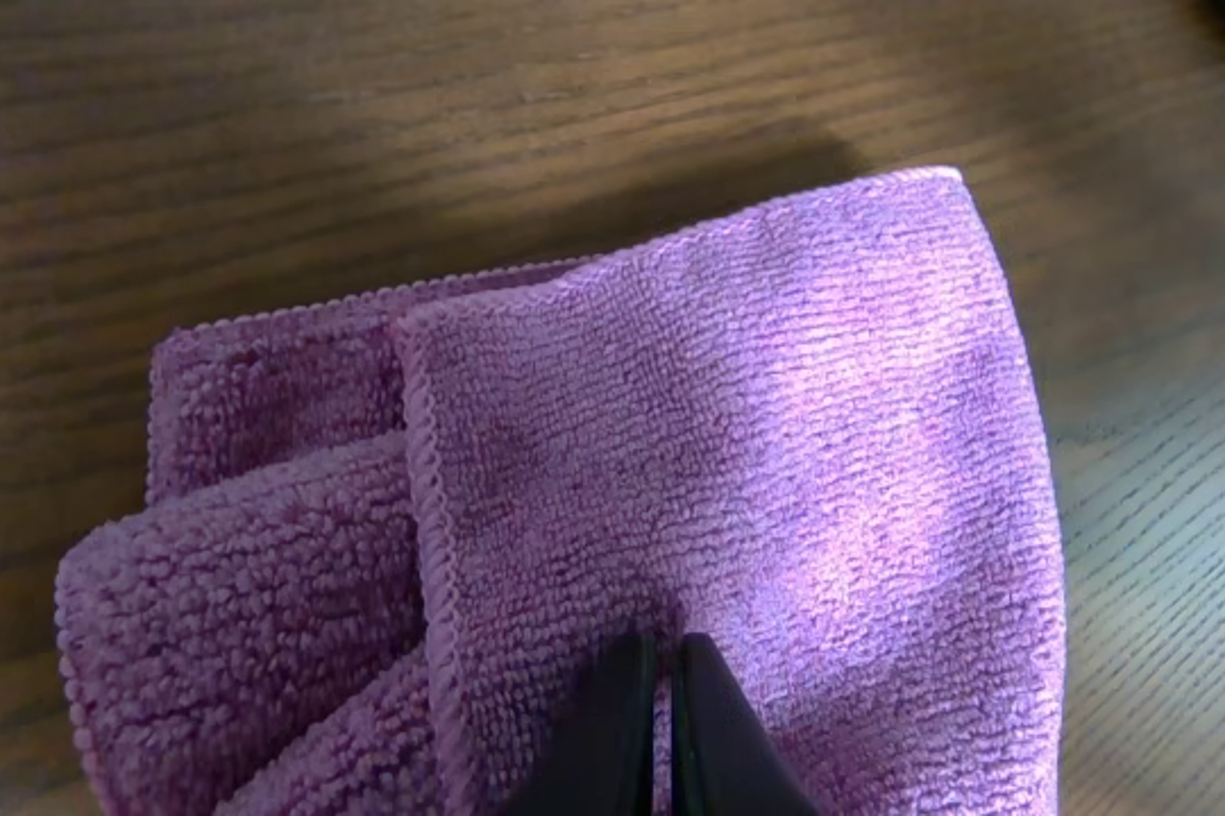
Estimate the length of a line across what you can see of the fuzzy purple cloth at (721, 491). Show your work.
Physical size ≈ 14.6 cm
Edge pixels: (148, 493), (1051, 490)
Apparent size = sqrt((1051 - 148)^2 + (493 - 490)^2) = 903 px
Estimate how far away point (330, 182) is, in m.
0.133
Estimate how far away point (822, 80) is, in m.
0.180
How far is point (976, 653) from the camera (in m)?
0.113
